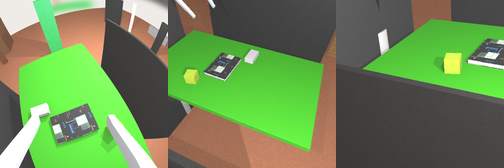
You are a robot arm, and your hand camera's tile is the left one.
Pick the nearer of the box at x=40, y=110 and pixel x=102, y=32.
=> It looks like the box at x=40, y=110 is nearer.
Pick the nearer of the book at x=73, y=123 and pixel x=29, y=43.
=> It looks like the book at x=73, y=123 is nearer.
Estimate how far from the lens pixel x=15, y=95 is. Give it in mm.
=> I'd say 764 mm.
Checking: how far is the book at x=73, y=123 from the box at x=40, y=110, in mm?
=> Best guess: 174 mm.
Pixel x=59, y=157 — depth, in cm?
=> Approximately 31.6 cm.
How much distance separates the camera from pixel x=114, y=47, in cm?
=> Estimated at 70.4 cm.
